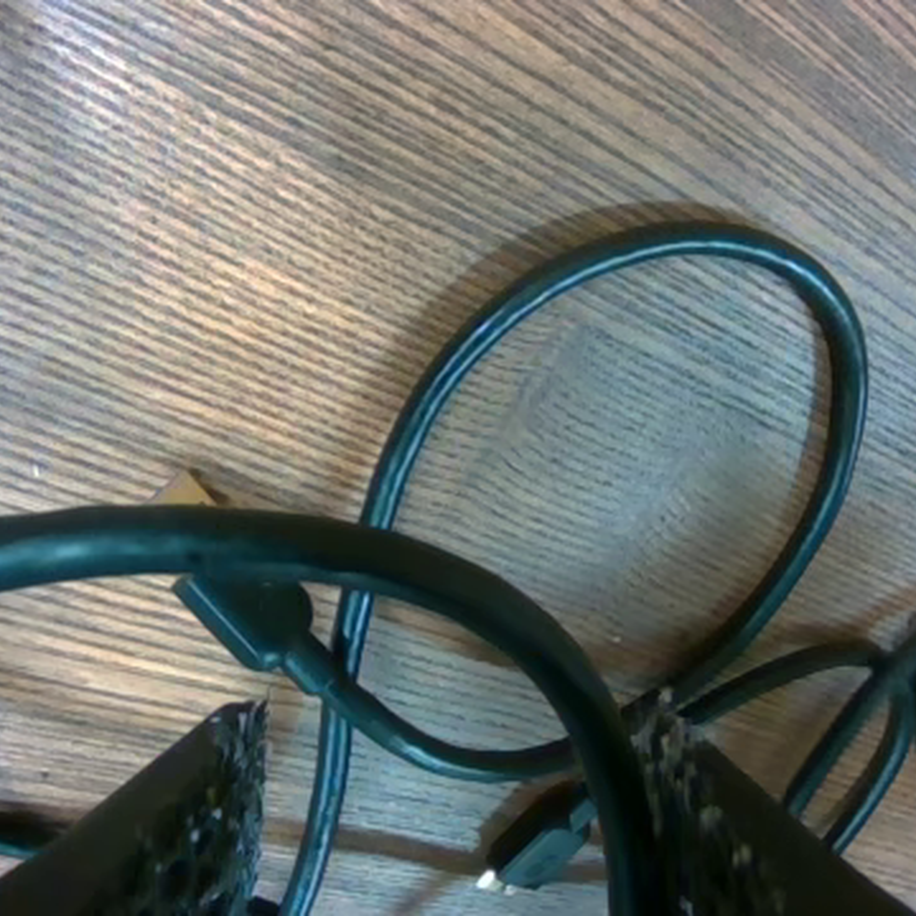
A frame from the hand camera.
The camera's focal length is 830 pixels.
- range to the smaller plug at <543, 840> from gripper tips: 4.1 inches
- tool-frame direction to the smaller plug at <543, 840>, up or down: down
